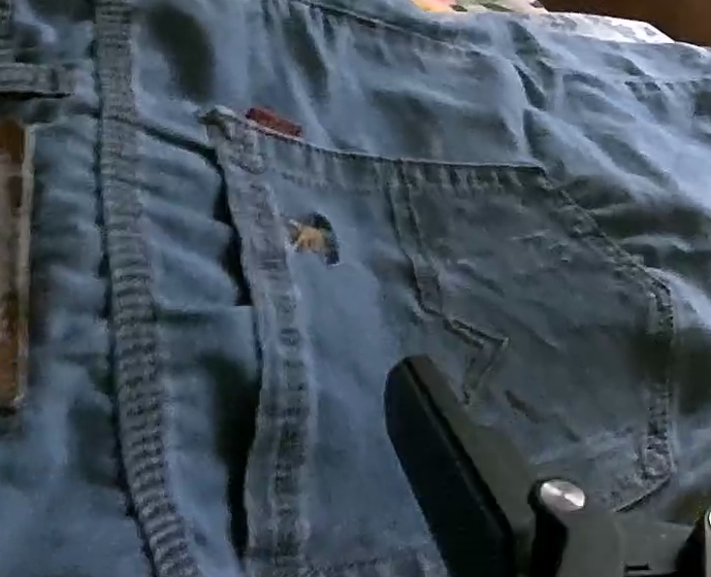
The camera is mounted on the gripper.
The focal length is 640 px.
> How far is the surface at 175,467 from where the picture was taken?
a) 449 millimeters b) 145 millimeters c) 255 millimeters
b
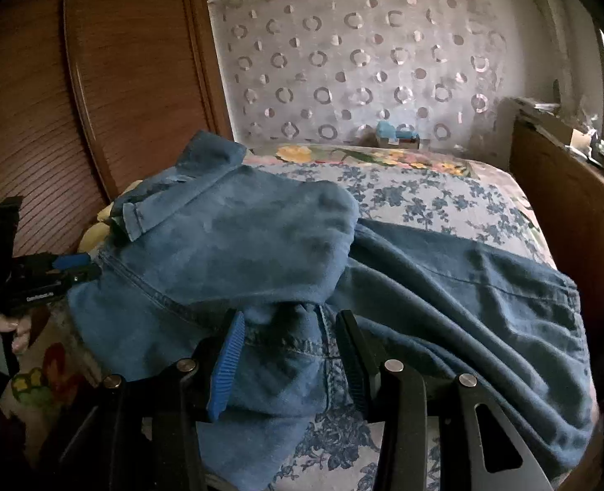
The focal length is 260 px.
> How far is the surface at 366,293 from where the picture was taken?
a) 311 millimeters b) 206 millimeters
b
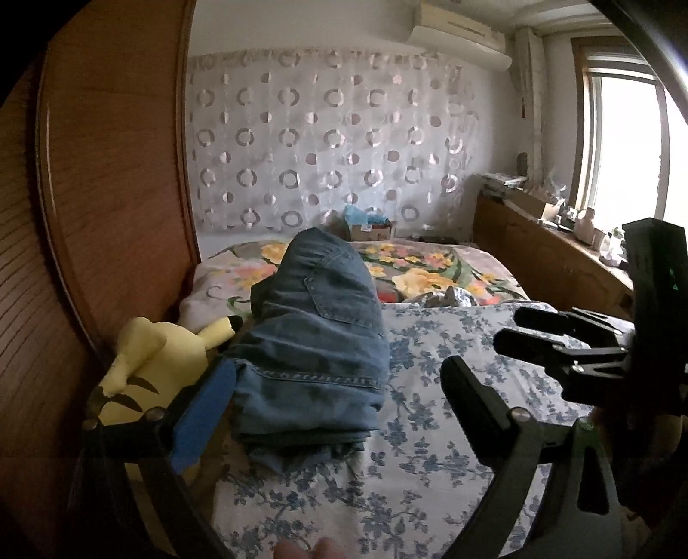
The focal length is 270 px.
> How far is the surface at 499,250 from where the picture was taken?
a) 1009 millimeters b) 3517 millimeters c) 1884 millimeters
c
